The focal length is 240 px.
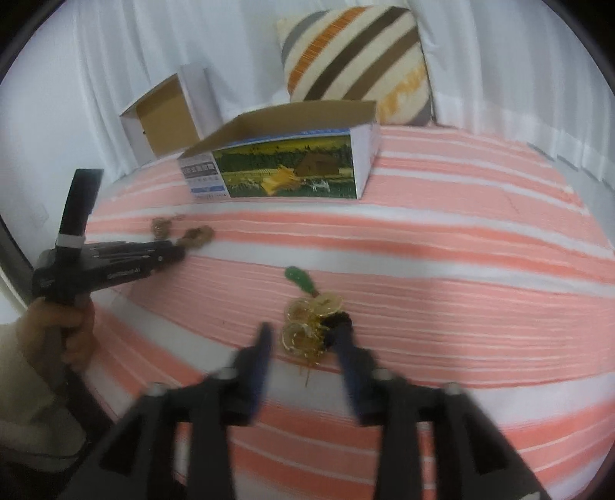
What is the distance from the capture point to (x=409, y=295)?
16.0 centimetres

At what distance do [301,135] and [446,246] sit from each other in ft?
0.59

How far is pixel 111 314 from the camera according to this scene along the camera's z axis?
20.8cm

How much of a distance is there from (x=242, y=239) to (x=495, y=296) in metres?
0.25

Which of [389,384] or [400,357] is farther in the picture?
[400,357]

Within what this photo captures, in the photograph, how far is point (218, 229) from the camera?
0.28 metres

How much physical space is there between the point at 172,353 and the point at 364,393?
6.28 inches

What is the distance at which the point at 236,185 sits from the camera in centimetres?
30.3

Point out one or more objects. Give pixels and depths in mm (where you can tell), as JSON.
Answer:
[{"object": "gold charm", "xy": [311, 319], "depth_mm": 147}, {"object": "printed box", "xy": [285, 169], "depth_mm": 260}, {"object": "cushion", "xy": [358, 58]}]

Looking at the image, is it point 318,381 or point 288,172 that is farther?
point 288,172

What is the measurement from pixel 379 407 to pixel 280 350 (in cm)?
9.5

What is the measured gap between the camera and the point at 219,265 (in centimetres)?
22.6

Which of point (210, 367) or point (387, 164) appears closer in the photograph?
point (210, 367)

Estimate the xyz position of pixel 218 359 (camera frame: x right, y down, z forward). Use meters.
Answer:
(-0.061, 0.068, 0.153)

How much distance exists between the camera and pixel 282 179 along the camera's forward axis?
270mm

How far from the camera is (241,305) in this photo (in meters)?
0.18

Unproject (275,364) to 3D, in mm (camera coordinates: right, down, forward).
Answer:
(-19, 65, 144)

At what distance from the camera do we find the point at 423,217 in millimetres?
218
